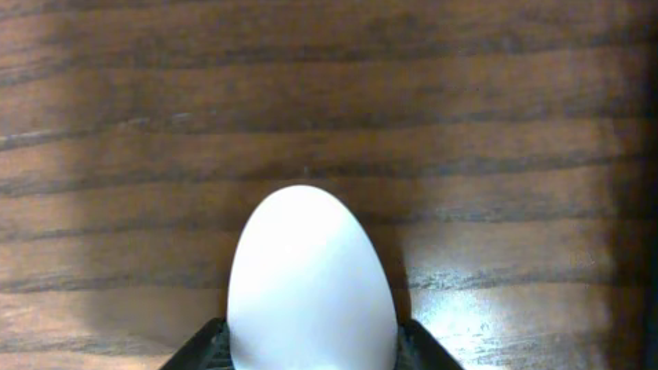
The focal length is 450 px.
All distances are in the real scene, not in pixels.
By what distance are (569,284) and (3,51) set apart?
12.0 centimetres

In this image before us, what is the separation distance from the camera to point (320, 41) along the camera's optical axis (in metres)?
0.08

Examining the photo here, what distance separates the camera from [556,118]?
0.283 feet

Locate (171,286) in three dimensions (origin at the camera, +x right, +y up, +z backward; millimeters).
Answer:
(-33, -21, -91)

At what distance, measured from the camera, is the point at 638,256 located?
0.09 meters

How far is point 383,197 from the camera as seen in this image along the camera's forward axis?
8.9 cm

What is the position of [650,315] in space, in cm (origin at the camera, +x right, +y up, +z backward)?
(6.7, -2.7, -9.6)

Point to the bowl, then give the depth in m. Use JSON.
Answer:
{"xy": [311, 282], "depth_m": 0.085}

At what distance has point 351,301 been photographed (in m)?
0.09

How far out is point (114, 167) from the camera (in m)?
0.09

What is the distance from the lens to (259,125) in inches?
3.30

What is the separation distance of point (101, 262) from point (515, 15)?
9.3 centimetres

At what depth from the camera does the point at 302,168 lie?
86 millimetres
